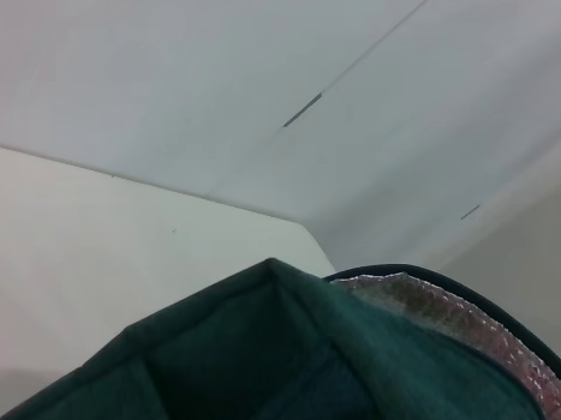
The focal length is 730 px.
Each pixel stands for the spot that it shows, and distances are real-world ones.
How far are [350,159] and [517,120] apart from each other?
0.325m

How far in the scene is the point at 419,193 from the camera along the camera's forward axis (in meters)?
1.062

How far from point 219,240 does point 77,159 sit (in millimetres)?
174

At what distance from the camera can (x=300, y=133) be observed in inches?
26.91

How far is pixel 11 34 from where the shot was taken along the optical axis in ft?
1.303

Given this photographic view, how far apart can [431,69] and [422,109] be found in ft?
0.258

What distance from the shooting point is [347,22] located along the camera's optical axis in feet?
1.852

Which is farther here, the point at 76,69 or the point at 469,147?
the point at 469,147

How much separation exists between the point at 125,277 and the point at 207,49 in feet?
0.538

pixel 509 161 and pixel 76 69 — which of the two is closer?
pixel 76 69

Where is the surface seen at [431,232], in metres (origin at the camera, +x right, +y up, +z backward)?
(0.271, -0.040, -1.312)

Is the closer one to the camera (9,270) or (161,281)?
(9,270)

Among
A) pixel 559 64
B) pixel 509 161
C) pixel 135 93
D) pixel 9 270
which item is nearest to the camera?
pixel 9 270

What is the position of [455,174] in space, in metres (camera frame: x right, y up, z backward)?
(0.256, 0.051, -1.072)

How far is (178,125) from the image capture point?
1.835ft

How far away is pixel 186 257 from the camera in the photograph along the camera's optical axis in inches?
23.16

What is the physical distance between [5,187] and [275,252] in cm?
35.3

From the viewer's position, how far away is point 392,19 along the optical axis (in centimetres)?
59.8

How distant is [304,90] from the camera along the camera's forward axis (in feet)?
2.026

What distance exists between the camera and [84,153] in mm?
527

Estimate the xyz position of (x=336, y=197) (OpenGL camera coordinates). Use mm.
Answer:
(68, 15, -883)

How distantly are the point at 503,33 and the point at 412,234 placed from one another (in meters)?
0.550

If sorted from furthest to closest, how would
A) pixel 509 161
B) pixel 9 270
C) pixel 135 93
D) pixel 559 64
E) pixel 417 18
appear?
pixel 509 161, pixel 559 64, pixel 417 18, pixel 135 93, pixel 9 270
